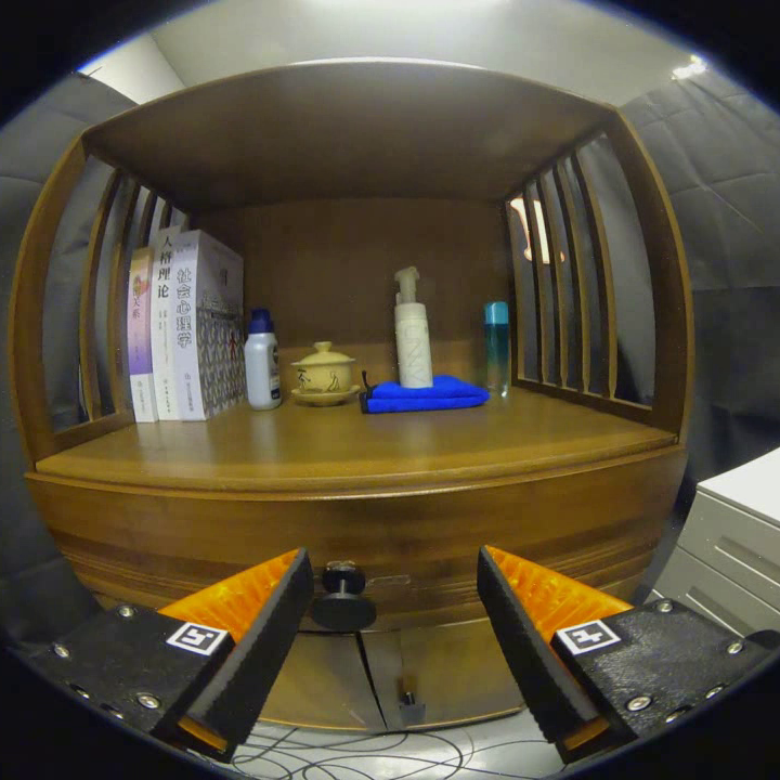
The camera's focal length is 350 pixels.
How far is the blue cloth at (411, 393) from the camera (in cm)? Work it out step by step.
Physical size ≈ 13.4 cm
Endpoints: (362, 397), (485, 389)
Size in pixels = sqrt((485 - 362)^2 + (397 - 389)^2) = 123 px
Depth = focal length * physical size / size in pixels = 350 * 13.4 / 123 = 38.1 cm
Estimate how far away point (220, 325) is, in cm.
40.4
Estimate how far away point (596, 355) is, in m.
0.337
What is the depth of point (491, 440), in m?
0.262
